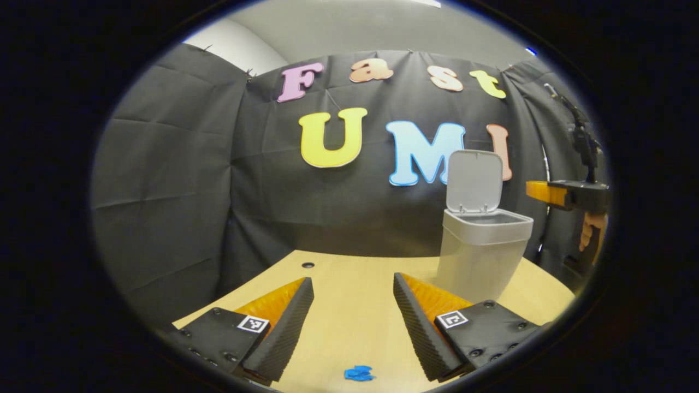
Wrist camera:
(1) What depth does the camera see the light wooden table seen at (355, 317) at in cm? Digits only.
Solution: 26.4
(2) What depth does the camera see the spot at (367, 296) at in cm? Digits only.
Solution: 33.6
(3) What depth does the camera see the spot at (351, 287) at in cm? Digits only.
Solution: 37.7
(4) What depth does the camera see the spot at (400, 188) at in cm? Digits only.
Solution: 62.8
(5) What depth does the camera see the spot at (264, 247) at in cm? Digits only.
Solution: 77.9
